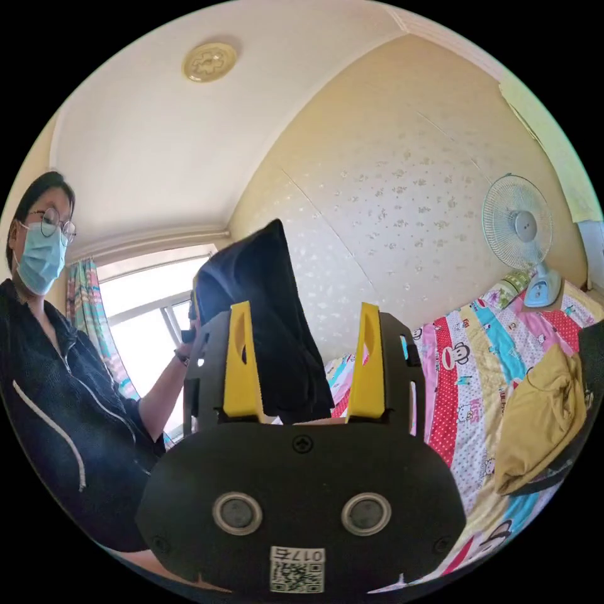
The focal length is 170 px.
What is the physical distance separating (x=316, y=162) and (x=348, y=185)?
1.452 ft

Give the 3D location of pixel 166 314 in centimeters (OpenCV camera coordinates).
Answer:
(-164.4, 8.2, 177.1)

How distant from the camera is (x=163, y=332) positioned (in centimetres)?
169.6

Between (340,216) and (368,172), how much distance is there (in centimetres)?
48.3

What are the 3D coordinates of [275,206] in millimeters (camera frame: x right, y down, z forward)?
(-314, -1182, 1866)

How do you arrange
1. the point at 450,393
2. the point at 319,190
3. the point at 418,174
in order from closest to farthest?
the point at 450,393, the point at 418,174, the point at 319,190

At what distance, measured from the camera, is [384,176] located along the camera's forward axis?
1.125m

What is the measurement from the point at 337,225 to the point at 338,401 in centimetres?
147.4

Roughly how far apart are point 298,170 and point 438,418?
2.219 m

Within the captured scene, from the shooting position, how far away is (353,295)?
1708mm

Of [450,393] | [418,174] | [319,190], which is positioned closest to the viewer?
[450,393]

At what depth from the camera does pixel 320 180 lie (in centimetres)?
145.5

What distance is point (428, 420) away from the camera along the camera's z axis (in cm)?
49.3

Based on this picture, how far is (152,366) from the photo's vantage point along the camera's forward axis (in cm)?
146.0

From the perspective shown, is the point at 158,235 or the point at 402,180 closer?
the point at 402,180

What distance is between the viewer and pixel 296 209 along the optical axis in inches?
68.16

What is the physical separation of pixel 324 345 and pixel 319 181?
182.8 centimetres

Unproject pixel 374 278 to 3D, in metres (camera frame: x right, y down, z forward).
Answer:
(0.667, -0.266, 1.526)

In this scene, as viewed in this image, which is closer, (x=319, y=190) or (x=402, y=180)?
(x=402, y=180)

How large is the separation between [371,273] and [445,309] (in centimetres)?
73.2

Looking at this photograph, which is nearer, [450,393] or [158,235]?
[450,393]

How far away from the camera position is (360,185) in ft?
4.171

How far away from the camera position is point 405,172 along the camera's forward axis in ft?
3.309
